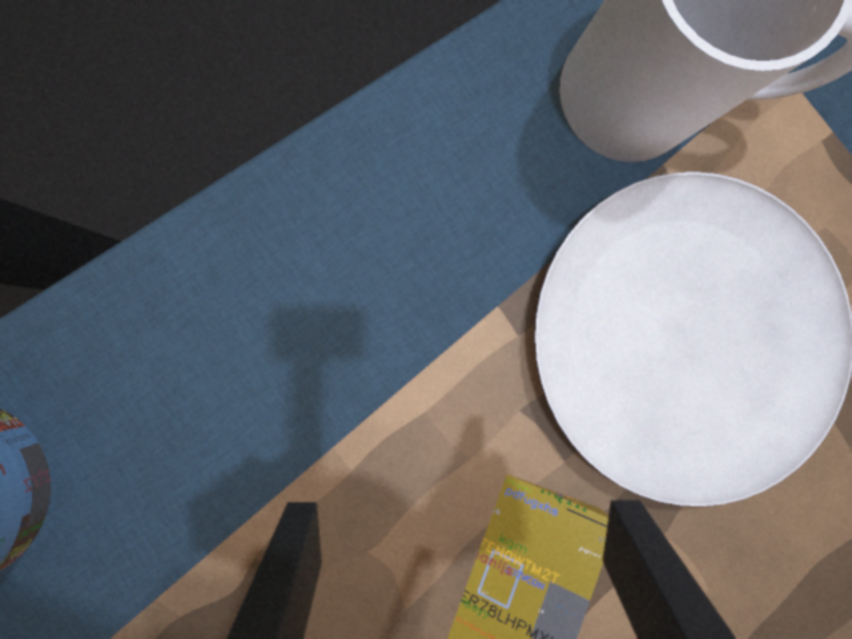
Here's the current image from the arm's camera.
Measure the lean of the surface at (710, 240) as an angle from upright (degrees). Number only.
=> 90
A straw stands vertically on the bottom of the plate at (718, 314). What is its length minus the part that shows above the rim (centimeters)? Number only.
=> 1
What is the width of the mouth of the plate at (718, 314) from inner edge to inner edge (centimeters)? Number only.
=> 16
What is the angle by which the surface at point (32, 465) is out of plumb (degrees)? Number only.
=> 2
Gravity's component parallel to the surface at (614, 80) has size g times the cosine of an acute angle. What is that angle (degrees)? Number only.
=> 0
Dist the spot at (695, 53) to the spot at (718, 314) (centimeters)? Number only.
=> 13
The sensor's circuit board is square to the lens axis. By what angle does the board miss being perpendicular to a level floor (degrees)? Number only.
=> 85
